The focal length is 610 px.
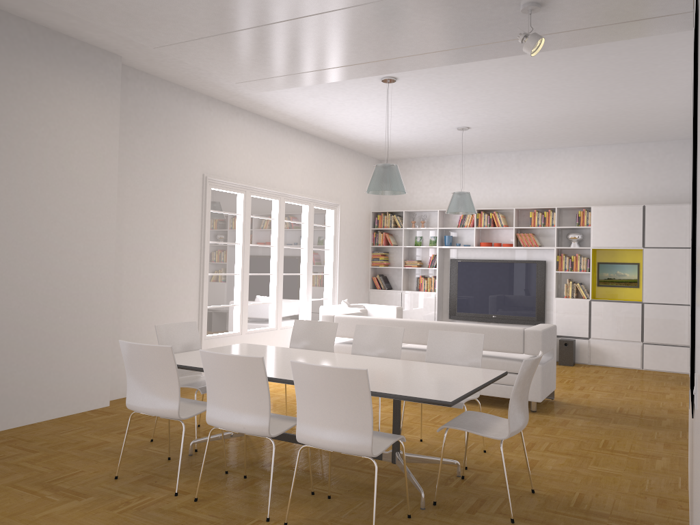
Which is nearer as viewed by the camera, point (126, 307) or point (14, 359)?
point (14, 359)

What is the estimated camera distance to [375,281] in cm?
1135

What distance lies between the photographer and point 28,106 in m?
5.24

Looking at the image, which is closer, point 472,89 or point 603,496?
point 603,496

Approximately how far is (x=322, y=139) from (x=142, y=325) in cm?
455

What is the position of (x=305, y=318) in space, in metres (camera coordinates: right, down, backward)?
(-0.70, 1.07, -9.46)

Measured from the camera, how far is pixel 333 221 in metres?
10.2

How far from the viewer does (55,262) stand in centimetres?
548

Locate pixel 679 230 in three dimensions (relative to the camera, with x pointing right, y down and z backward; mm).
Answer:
(4845, -291, -8904)

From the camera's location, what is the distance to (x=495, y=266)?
10420 mm

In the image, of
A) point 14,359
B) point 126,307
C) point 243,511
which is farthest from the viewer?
point 126,307

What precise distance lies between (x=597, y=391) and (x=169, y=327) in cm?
518

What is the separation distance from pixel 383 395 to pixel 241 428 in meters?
0.85

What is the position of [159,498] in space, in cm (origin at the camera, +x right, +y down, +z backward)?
(-116, 152, -370)

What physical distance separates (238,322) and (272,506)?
15.0 ft

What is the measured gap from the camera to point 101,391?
5.93 meters

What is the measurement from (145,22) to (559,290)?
7.67 meters

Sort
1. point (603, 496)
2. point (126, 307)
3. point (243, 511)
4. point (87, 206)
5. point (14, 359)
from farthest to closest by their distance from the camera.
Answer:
point (126, 307), point (87, 206), point (14, 359), point (603, 496), point (243, 511)

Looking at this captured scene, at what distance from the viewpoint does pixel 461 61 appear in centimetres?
547

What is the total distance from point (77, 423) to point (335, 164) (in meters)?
6.09

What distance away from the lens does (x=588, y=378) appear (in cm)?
825

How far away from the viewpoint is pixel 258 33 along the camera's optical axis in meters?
4.93

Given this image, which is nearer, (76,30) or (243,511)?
(243,511)
